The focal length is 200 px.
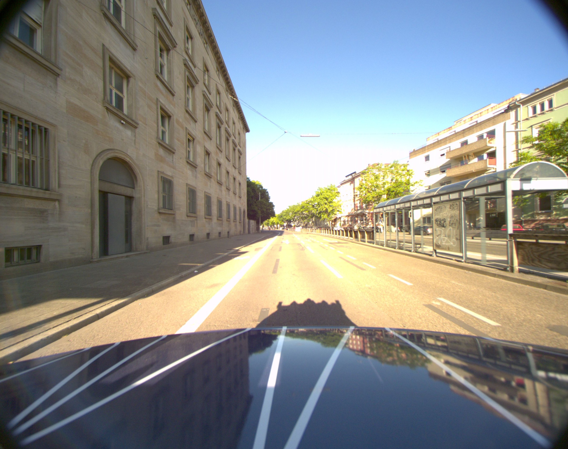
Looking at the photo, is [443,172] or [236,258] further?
[443,172]

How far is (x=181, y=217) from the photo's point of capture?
14.1 metres

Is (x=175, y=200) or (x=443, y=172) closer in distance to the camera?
(x=175, y=200)

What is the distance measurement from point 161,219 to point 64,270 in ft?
18.2

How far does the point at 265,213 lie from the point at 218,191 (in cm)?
3477

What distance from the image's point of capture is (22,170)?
20.7 feet

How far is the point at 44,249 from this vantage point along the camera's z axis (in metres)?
6.12

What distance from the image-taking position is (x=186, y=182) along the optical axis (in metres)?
14.8

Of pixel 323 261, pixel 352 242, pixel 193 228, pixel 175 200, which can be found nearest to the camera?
pixel 323 261

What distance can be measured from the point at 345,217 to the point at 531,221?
41.6 metres

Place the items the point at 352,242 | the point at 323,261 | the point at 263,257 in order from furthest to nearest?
1. the point at 352,242
2. the point at 263,257
3. the point at 323,261

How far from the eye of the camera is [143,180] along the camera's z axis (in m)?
10.4

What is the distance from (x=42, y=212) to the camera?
6.08 meters

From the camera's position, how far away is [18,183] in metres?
5.48

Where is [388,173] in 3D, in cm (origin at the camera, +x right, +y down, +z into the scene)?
(1912, -977, 3698)

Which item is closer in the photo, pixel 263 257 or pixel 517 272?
pixel 517 272

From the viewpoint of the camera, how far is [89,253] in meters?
7.53

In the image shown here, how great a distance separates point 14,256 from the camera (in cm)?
561

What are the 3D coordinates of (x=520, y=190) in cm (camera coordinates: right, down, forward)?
(640, -97, 541)

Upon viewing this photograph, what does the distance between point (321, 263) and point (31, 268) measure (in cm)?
950

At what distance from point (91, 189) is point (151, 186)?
3583 mm

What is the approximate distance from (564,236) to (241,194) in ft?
107

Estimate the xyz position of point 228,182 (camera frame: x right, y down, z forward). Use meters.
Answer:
(-7.42, -5.86, 26.28)
